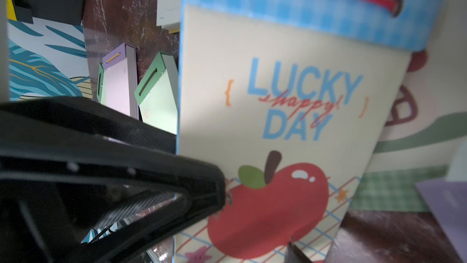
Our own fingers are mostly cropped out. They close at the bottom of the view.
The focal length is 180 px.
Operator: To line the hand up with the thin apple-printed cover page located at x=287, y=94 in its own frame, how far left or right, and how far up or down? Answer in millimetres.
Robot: Move 28 millimeters to the right and 76 millimeters up.
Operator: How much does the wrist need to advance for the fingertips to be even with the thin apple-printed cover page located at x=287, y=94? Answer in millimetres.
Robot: Roughly 6 millimeters ahead of the tips.
